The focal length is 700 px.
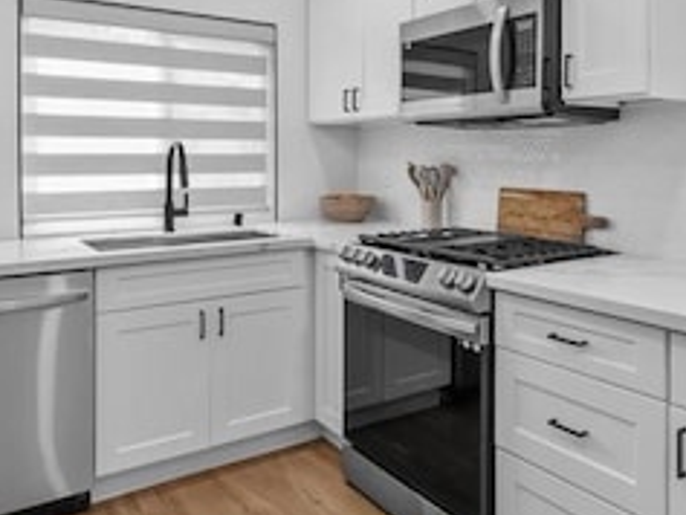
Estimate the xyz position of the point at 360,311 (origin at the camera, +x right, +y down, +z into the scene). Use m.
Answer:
(0.08, 0.18, 2.74)

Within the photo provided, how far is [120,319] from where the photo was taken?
2.71 m

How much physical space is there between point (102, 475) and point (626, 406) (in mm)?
1901

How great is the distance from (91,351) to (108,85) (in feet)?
4.10

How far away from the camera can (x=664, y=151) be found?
7.75 feet

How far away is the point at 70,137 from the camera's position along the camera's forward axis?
3149 mm

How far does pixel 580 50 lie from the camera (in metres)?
2.18

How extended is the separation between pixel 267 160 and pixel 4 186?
1.25 m

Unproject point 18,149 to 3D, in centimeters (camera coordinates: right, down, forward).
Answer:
(-137, -49, 304)

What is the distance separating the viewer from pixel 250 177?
3667 millimetres

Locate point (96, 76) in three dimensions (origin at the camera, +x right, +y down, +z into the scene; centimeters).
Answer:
(-110, -84, 315)

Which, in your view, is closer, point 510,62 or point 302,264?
point 510,62

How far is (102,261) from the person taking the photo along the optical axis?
2624 mm

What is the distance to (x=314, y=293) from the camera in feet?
10.4

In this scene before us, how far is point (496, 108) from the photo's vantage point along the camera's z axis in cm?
239

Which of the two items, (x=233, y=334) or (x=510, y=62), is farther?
(x=233, y=334)

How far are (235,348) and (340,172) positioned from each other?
133cm

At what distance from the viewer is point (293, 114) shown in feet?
12.2

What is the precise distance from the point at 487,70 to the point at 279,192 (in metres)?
1.59

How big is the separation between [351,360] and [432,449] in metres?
0.54
